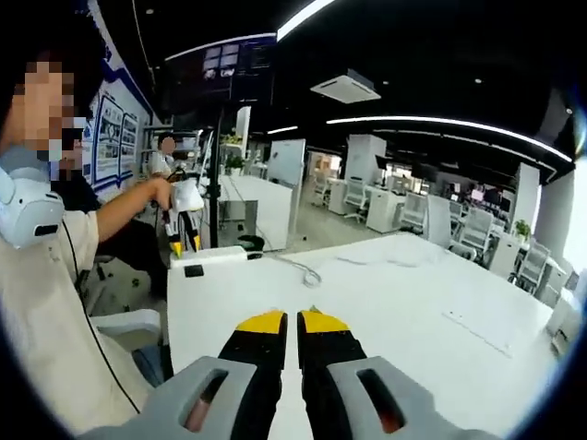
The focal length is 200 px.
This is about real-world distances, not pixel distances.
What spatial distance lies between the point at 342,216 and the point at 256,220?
270.3 centimetres

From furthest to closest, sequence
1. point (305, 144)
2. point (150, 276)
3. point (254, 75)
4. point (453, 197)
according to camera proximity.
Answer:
point (453, 197), point (305, 144), point (150, 276), point (254, 75)

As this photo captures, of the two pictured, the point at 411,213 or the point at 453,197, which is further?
the point at 453,197

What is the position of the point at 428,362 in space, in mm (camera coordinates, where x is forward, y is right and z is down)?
(217, 250, 262)

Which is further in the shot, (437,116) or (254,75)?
(437,116)

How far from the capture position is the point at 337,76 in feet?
7.392

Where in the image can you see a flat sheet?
(478, 328)

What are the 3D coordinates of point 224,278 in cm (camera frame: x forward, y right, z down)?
(43.6, -16.6, 14.0)

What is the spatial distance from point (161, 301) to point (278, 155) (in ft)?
7.888

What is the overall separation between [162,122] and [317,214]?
15.971 ft

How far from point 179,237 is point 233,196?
4.820 ft

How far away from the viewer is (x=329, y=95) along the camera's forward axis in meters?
2.980

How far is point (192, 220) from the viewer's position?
1.598ft

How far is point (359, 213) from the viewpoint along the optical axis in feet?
13.045

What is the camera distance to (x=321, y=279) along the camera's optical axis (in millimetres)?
487

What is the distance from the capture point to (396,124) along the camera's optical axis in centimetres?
413.2

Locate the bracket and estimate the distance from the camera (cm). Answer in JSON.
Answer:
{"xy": [192, 270], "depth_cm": 43.5}

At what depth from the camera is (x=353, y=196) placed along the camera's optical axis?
385.5cm

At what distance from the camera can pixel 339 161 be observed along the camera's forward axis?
196.45 inches

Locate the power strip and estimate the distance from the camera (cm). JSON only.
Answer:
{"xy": [213, 257], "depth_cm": 49.3}
